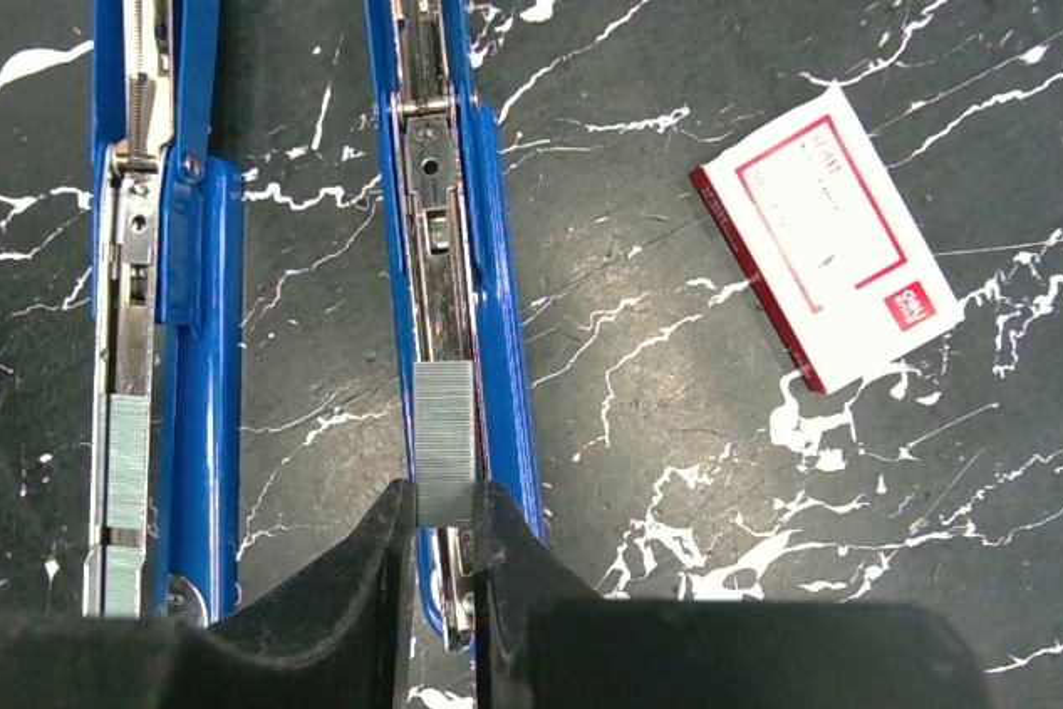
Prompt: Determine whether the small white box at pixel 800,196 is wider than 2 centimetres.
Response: yes

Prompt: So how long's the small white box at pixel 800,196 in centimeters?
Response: Roughly 6.7 centimetres at its longest.

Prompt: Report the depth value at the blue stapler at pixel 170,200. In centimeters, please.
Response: Estimated at 18.1 centimetres.

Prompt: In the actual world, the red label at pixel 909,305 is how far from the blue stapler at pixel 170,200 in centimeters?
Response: Best guess: 18.9 centimetres.

